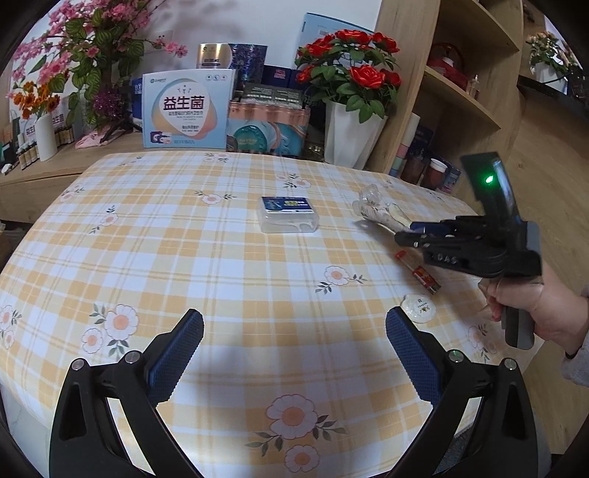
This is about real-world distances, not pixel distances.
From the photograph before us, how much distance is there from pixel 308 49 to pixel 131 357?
62.5 cm

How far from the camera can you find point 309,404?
0.484 feet

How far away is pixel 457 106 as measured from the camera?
589mm

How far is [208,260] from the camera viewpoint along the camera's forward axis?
0.788 feet

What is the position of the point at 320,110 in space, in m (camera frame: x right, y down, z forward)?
(0.096, -0.468, 0.690)

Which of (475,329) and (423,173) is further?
(423,173)

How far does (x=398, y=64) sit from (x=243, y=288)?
0.704 m

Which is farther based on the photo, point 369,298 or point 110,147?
point 110,147

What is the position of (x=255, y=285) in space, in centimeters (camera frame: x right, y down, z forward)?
(-3.9, 4.2, 22.9)

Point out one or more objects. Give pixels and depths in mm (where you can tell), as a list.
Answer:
- blue label (287,204): 306 mm
- red wrapper (420,272): 284 mm
- pack (379,215)

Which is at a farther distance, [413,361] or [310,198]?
[310,198]

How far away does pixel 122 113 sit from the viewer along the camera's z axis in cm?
55.7

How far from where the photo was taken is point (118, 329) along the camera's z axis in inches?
5.97

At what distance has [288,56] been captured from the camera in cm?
61.0

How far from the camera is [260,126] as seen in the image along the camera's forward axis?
48.7 centimetres

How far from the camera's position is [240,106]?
1.471ft

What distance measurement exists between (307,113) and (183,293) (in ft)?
1.549

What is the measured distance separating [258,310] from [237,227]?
0.414 ft
